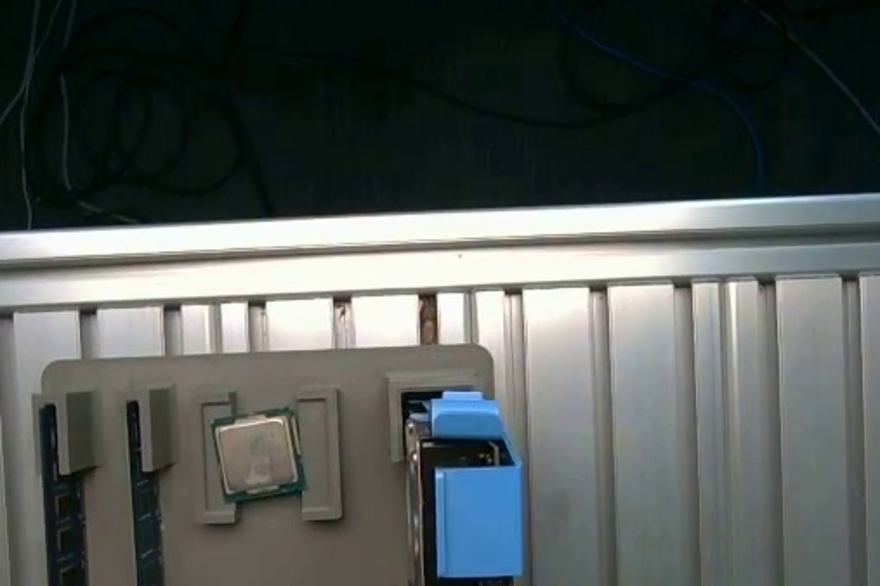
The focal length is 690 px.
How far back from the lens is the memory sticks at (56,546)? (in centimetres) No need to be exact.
~29 cm.
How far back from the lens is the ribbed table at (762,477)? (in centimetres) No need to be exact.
~32 cm.
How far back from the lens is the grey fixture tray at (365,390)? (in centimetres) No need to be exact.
~31 cm.
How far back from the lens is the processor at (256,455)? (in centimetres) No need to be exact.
~30 cm.
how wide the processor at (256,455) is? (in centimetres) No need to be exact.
~4 cm.
